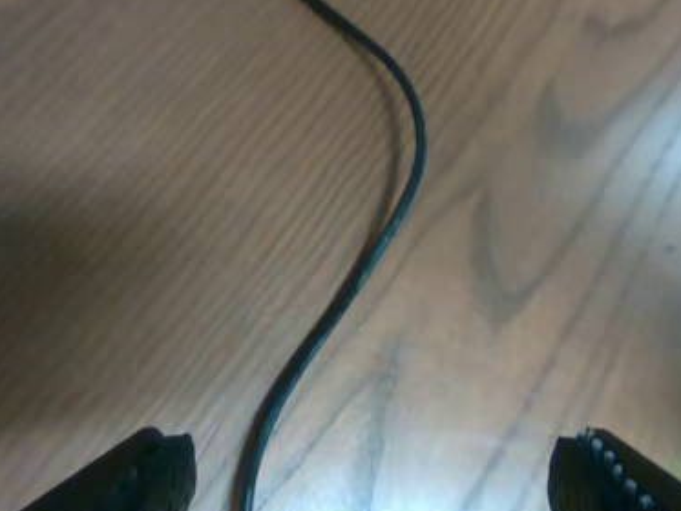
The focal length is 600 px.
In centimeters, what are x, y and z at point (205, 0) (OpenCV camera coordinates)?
(-5.4, -10.2, 24.1)

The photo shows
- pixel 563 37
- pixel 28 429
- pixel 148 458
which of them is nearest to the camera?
pixel 148 458

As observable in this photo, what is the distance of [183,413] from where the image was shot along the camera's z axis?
0.664 feet

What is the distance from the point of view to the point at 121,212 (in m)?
0.211

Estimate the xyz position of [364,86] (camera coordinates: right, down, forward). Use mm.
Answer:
(11, -73, 257)

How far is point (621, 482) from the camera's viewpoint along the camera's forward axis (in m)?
0.076

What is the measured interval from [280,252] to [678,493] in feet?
0.566

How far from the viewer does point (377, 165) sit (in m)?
0.250

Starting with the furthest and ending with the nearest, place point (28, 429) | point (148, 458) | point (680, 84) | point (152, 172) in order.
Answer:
point (680, 84)
point (152, 172)
point (28, 429)
point (148, 458)

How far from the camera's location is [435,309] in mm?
243

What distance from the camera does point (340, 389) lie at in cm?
22.2

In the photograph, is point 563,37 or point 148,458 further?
point 563,37

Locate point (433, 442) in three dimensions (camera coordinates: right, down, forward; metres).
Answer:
(0.036, 0.073, 0.230)

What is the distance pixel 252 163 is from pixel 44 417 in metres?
0.112

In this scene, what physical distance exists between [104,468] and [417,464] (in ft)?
0.547

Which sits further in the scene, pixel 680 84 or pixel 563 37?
pixel 680 84

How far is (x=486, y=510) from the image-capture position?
0.756ft

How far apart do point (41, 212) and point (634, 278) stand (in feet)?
0.851

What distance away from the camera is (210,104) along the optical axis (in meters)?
0.231

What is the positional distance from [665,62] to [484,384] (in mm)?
227

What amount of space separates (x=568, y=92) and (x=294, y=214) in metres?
0.165

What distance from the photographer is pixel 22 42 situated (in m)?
0.213

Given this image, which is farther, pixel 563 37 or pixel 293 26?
pixel 563 37
